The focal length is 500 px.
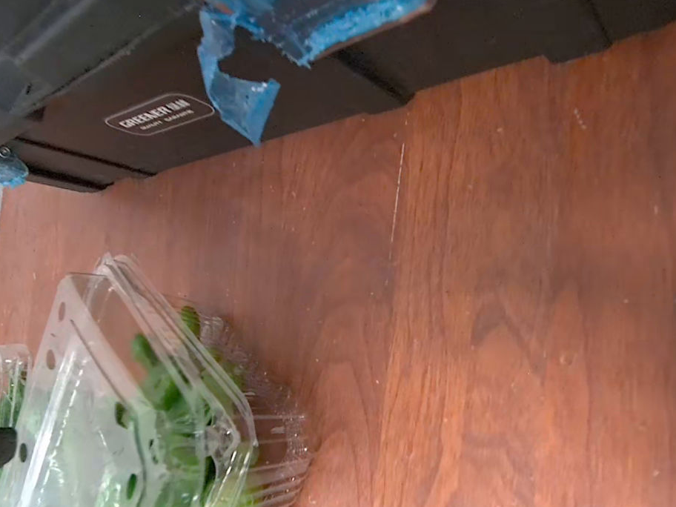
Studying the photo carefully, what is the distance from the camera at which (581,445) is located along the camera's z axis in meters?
0.135

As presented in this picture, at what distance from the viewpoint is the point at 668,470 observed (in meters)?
0.121

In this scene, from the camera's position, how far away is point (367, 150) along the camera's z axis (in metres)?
0.206

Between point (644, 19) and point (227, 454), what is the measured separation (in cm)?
17.7

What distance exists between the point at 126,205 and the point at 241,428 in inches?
8.36

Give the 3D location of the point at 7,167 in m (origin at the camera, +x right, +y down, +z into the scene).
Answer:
(-0.172, -0.040, 0.269)

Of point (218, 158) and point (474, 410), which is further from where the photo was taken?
point (218, 158)

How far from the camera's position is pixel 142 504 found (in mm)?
177

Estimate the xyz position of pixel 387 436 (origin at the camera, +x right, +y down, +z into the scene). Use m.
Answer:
(0.018, 0.063, 0.178)

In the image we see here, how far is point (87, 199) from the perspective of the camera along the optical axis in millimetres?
383

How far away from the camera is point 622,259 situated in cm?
13.7

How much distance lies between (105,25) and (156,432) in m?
0.121

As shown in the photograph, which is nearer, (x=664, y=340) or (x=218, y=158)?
(x=664, y=340)

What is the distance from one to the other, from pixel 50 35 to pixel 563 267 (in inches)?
6.28

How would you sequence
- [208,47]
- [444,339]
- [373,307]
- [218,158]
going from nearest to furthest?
[208,47], [444,339], [373,307], [218,158]

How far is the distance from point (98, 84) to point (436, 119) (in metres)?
0.119

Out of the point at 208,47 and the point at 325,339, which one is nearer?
the point at 208,47

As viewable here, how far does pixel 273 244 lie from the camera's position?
0.773 ft

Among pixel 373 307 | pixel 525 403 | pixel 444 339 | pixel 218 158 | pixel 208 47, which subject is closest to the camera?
pixel 208 47

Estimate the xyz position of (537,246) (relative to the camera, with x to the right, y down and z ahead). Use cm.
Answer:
(6.2, -0.1, 15.4)

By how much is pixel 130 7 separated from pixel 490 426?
0.147m

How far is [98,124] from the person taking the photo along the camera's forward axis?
0.224 meters

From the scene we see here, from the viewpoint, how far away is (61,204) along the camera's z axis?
1.373ft
